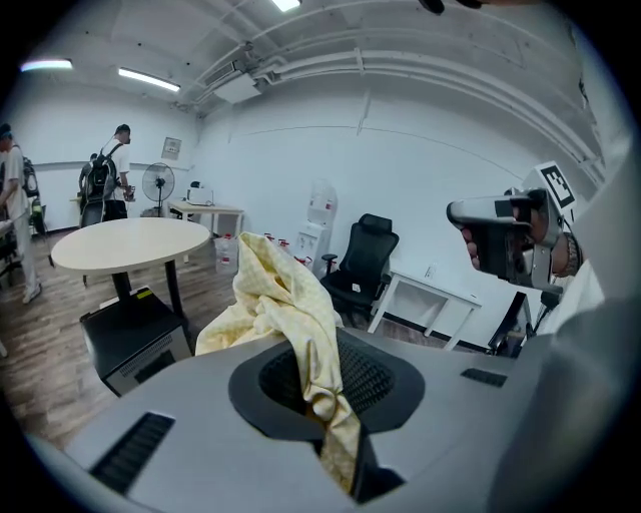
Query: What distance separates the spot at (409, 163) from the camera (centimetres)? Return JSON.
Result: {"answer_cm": 154}
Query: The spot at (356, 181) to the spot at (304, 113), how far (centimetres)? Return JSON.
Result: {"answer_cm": 156}
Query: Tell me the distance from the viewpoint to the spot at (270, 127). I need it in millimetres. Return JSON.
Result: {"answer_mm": 2248}
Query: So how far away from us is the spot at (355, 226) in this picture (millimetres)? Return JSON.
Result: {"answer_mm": 1762}
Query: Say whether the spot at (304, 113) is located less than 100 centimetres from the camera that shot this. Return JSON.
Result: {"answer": false}
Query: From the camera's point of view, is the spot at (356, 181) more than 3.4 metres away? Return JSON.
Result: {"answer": false}
